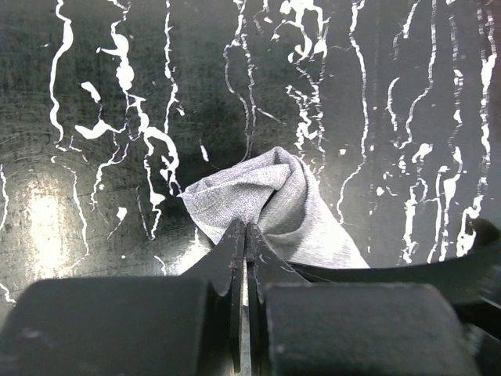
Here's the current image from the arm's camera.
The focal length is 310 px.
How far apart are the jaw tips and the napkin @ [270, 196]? Right now, the napkin @ [270, 196] is 2.8 cm from the gripper tips.
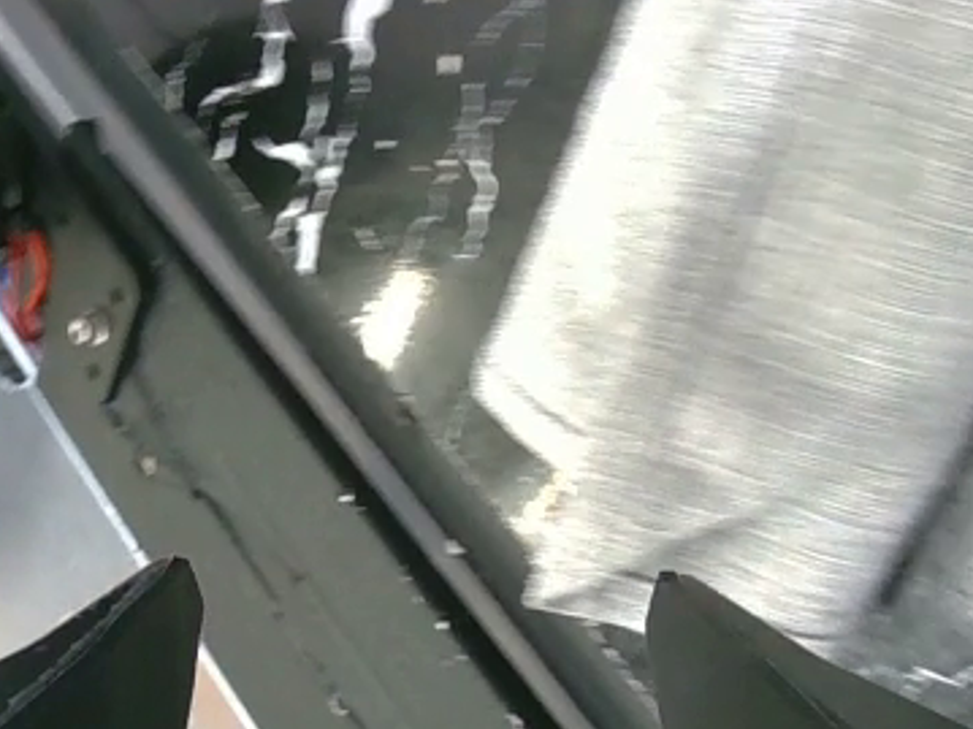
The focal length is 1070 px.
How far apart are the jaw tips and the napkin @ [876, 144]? Right now, the napkin @ [876, 144] is 9.5 cm from the gripper tips.
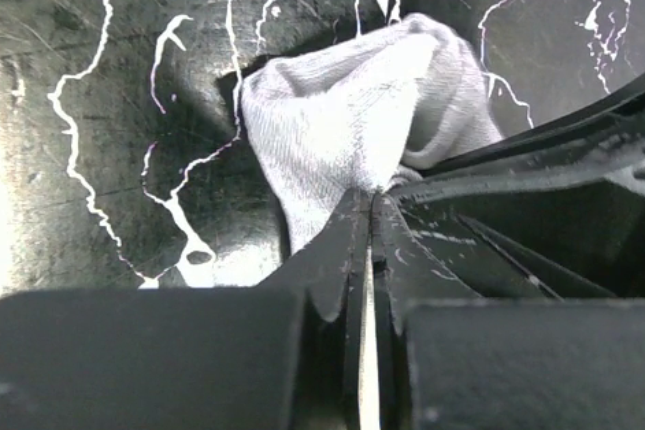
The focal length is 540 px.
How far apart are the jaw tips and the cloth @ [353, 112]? Right now, the cloth @ [353, 112] is 2.7 cm from the gripper tips.
